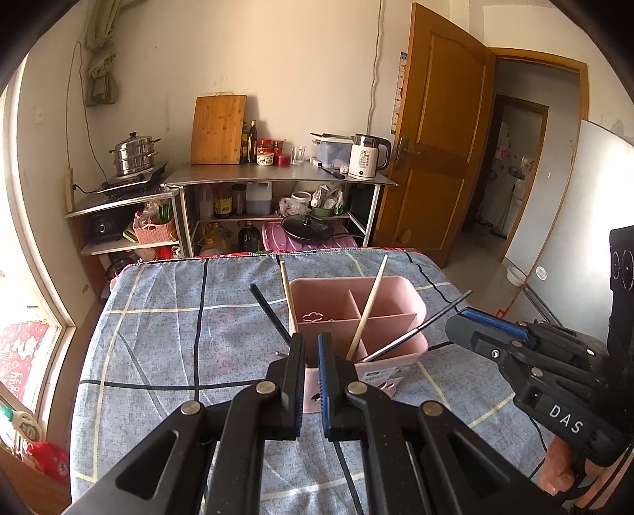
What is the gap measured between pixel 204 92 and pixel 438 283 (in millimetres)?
1550

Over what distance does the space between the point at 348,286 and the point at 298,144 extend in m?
1.407

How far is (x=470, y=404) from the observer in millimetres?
282

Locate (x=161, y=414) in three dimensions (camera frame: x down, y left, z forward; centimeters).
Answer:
(17.8, 19.9, 23.3)

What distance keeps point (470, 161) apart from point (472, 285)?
1.078 metres

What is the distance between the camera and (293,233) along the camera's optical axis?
1.317m

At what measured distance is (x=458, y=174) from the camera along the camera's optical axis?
1.392 m

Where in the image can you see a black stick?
(270, 313)

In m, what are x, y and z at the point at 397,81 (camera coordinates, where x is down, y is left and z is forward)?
(-1.382, -0.587, 1.226)

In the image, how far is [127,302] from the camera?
0.373 meters

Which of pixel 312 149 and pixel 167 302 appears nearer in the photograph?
pixel 167 302

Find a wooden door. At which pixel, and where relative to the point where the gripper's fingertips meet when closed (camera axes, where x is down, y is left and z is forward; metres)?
(436, 139), offset (-0.894, -0.760, 1.067)

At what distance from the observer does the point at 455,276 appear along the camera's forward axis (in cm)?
190.9

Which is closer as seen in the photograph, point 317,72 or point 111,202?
point 111,202

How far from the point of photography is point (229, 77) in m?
1.012

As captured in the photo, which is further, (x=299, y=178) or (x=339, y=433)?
(x=299, y=178)

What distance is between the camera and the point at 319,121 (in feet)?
4.351

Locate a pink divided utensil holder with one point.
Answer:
(380, 301)

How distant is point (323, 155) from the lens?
1.303m

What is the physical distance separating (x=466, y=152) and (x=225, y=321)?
5.840ft
